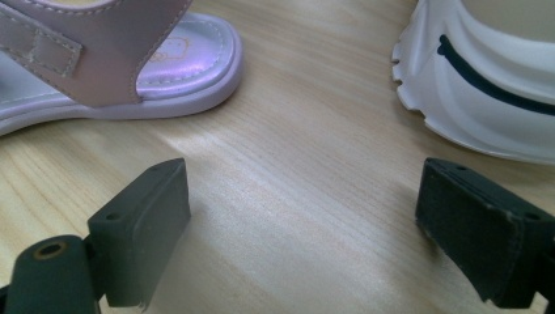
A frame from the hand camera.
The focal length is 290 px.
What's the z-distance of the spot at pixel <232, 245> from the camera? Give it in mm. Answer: The z-distance from the camera to the spot at pixel <232, 245> is 98 mm.
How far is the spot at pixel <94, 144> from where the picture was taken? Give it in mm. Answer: In this image, the depth of the spot at pixel <94, 144> is roughly 118 mm.
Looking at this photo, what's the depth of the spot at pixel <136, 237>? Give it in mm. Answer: The estimated depth of the spot at pixel <136, 237> from the camera is 60 mm.
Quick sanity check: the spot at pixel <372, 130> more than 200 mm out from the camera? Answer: No
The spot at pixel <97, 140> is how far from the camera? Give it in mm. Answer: The scene depth at the spot at pixel <97, 140> is 119 mm.
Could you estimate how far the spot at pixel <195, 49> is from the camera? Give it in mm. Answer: The picture puts the spot at pixel <195, 49> at a depth of 121 mm.
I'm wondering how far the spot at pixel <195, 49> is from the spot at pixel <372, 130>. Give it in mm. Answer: Measured in 3D, the distance from the spot at pixel <372, 130> to the spot at pixel <195, 49> is 82 mm.
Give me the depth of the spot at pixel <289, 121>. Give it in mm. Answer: The camera sees the spot at pixel <289, 121> at a depth of 122 mm.
